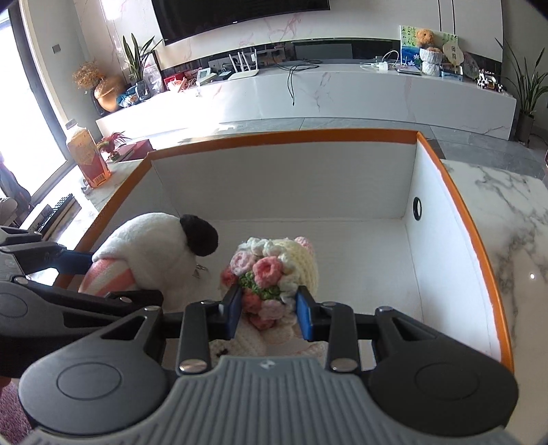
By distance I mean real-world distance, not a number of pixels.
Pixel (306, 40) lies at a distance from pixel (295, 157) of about 1.68 metres.
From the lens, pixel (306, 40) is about 1.38 metres away.
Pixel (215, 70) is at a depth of 1.65 metres.
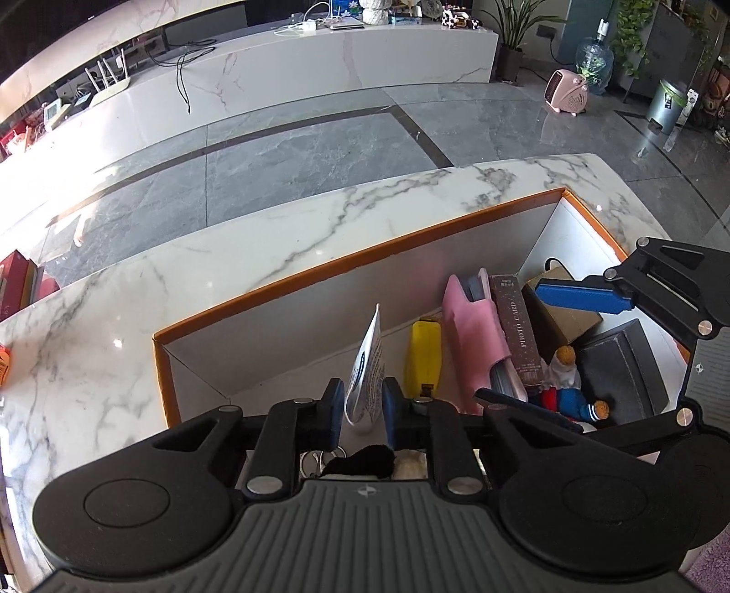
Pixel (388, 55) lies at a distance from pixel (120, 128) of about 1.33 metres.
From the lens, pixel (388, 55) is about 1.41 metres away.
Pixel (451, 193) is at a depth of 0.35 metres.
